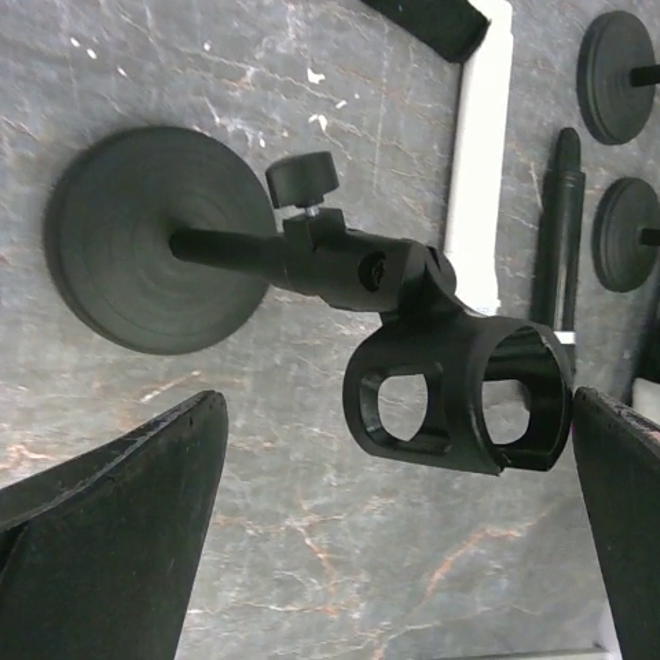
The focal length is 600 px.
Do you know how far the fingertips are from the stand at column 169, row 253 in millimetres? 186 millimeters
